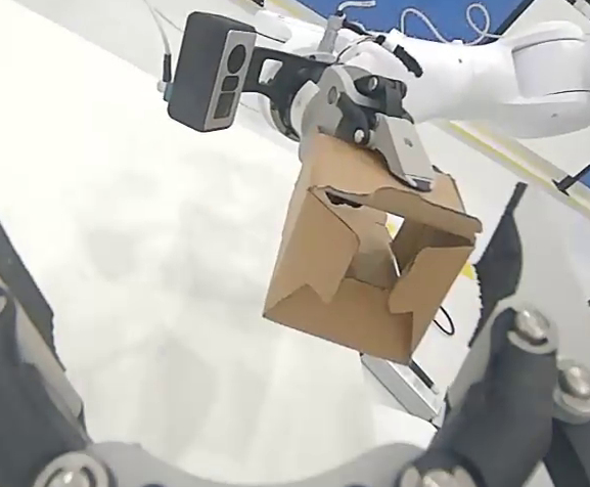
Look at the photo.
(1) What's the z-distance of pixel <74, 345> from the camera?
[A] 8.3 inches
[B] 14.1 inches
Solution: [B] 14.1 inches
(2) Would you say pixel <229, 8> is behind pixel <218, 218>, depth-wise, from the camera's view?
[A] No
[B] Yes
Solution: [B] Yes
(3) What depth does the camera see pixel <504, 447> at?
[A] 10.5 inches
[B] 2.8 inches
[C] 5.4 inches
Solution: [B] 2.8 inches
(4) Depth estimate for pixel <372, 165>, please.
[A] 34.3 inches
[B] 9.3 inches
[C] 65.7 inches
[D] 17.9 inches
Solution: [B] 9.3 inches
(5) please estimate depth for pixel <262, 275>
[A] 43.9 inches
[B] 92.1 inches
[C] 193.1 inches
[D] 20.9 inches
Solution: [D] 20.9 inches
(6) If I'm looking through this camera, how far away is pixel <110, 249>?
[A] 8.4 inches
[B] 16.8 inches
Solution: [B] 16.8 inches
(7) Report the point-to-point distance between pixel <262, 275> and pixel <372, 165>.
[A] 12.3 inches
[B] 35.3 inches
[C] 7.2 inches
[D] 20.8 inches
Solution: [A] 12.3 inches
